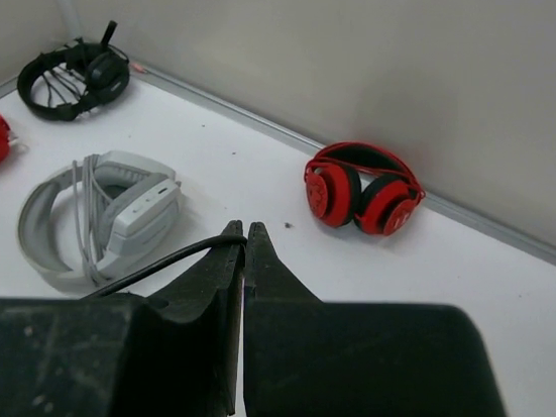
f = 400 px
Q: Trimming a strip off just one side edge, which side, left or right, would you crop to cut out the headphones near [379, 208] but keep the grey headset?
A: right
Q: Hauling the headphones over to the grey headset, which side of the headphones is the leading side, left or right?
A: left
